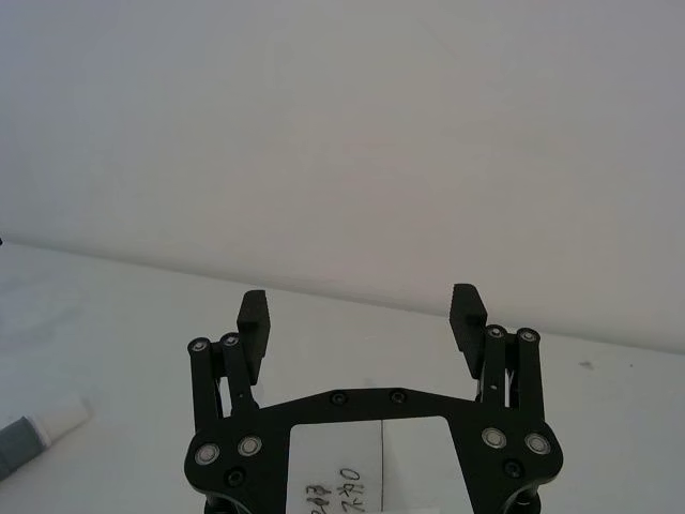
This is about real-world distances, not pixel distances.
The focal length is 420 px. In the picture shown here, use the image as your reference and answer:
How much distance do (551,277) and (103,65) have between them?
58.7 cm

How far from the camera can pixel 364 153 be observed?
0.473 m

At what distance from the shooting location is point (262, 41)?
43.5cm

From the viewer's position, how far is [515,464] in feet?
0.345

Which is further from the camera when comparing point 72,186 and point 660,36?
point 72,186

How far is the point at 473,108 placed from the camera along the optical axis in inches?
16.69

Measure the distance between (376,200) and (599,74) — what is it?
0.821ft

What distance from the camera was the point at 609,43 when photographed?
37.5 centimetres

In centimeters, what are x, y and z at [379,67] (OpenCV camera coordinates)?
(3.9, -19.1, 42.3)

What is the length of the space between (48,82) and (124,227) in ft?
0.675

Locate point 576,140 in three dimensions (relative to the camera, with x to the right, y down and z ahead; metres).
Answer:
(0.237, -0.117, 0.419)

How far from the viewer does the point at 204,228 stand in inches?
23.03

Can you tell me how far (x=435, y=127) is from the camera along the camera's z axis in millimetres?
442

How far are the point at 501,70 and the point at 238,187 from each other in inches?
12.88

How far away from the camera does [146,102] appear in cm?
50.3

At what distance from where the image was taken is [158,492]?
1.044 feet

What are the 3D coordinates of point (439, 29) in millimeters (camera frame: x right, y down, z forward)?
(94, -216, 396)

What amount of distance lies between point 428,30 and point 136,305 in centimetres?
44.0

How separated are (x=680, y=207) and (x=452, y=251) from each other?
23.2cm

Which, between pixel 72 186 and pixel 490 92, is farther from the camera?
pixel 72 186

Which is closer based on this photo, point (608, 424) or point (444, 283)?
point (608, 424)
